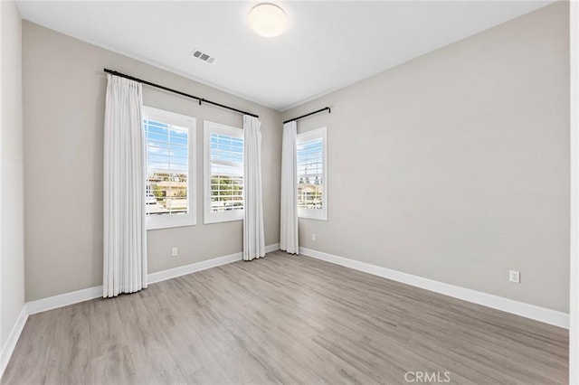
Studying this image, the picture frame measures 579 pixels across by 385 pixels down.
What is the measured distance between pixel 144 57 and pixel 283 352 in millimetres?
3717

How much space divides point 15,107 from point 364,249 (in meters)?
4.26

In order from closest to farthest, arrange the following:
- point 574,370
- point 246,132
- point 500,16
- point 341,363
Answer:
point 574,370 → point 341,363 → point 500,16 → point 246,132

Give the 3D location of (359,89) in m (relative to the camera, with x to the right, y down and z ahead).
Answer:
(1.08, -1.58, 3.83)

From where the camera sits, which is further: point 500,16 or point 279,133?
point 279,133

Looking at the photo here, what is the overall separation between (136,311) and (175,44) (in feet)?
9.85

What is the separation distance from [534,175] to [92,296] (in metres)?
4.84

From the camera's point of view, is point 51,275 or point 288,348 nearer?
point 288,348

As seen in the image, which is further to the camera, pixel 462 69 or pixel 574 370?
pixel 462 69

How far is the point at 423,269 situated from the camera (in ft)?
10.3

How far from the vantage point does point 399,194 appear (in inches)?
133

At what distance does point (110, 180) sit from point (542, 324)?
4661mm

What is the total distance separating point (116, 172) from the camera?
2.93 meters

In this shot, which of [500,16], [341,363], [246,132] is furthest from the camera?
[246,132]

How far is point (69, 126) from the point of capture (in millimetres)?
2742

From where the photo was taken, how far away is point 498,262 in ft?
8.57

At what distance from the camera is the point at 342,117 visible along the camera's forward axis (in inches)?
160

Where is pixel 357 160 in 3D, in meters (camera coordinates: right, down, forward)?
(1.06, -0.50, 3.88)

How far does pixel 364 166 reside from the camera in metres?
3.79

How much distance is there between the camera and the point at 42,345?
2047 millimetres

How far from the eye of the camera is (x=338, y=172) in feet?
13.6

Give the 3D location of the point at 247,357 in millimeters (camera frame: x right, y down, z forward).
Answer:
(-324, 1270, 1921)

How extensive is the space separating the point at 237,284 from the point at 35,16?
11.7ft
